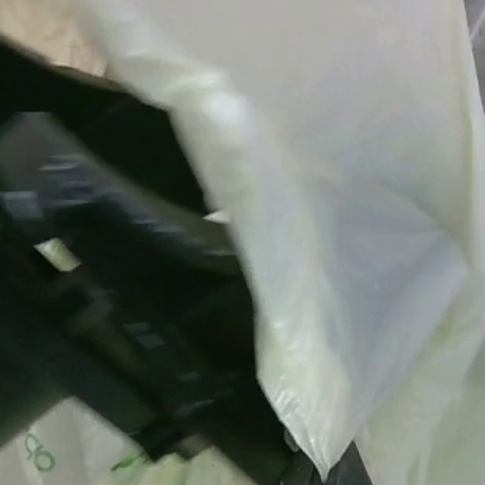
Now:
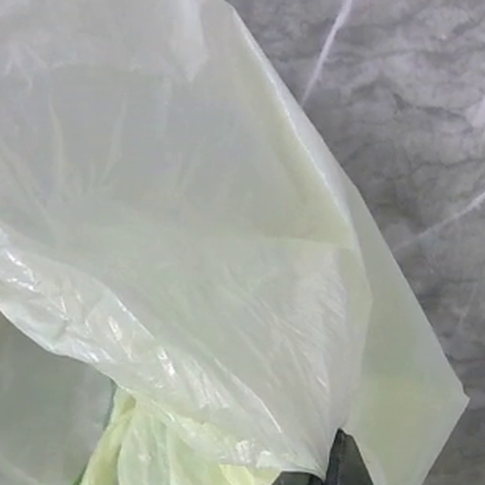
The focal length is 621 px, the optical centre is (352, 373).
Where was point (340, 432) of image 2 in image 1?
moved
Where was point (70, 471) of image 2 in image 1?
hidden
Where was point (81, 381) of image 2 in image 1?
hidden
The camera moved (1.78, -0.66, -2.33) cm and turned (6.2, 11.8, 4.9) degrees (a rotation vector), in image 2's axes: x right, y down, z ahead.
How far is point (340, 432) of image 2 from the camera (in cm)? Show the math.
In image 1: it moved, so can't triangulate
Estimated depth ≈ 14.4 cm
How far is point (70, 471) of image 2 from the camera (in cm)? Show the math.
In image 1: hidden, so can't triangulate
Estimated depth ≈ 26.0 cm
